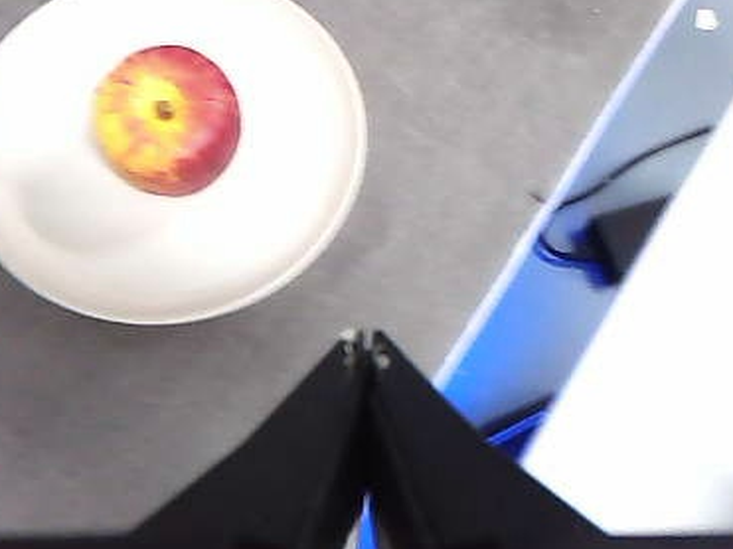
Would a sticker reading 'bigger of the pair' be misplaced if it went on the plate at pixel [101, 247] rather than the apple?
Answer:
no
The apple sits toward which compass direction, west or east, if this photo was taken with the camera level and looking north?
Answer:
west
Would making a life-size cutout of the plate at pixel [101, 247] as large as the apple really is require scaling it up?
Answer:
no
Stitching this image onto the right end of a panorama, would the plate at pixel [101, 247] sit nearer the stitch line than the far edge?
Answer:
yes
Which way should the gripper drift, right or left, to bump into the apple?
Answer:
left
